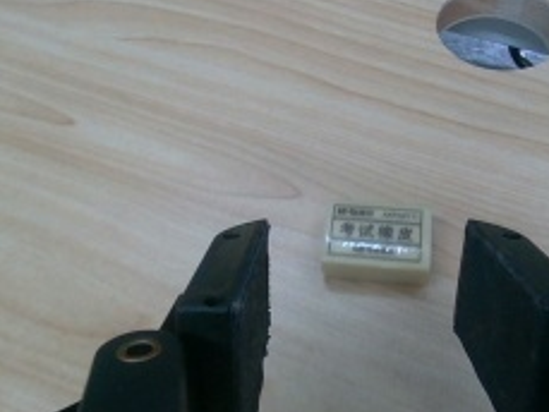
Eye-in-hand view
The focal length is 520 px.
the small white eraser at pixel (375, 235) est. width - 3 centimetres
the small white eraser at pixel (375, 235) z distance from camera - 16 centimetres
